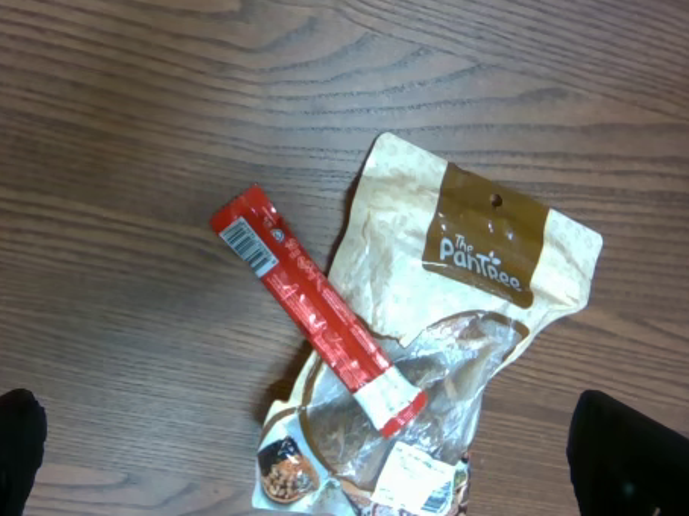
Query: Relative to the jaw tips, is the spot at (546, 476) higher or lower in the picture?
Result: lower
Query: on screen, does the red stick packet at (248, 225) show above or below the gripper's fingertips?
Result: above
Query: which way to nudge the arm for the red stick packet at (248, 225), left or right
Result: left
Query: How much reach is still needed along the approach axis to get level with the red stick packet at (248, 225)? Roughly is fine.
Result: 7 inches
